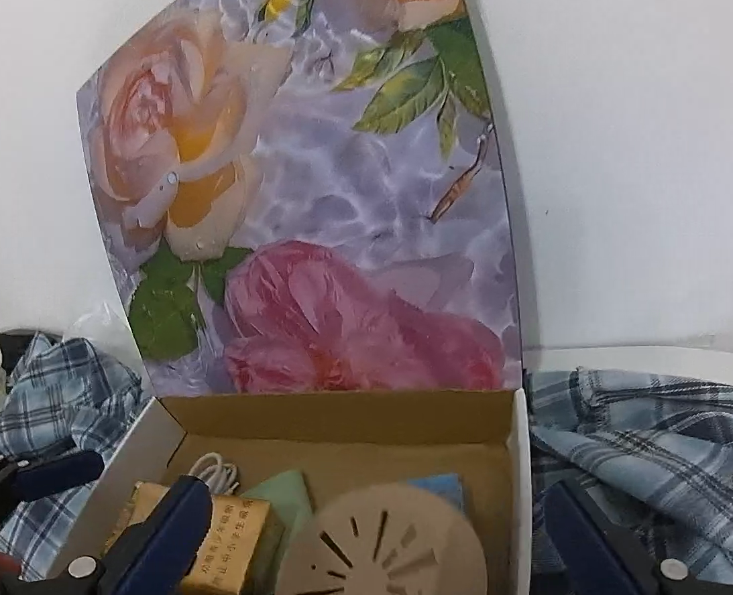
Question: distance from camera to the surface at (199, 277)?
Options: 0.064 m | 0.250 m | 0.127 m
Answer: 0.250 m

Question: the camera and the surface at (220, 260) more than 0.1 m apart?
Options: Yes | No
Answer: Yes

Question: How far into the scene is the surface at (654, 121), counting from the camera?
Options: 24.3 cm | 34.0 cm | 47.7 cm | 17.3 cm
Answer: 17.3 cm

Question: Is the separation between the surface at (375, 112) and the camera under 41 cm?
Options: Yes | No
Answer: Yes

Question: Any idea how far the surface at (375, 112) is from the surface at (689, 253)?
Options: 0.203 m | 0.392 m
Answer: 0.203 m

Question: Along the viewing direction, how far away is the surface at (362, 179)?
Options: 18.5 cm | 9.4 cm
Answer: 18.5 cm

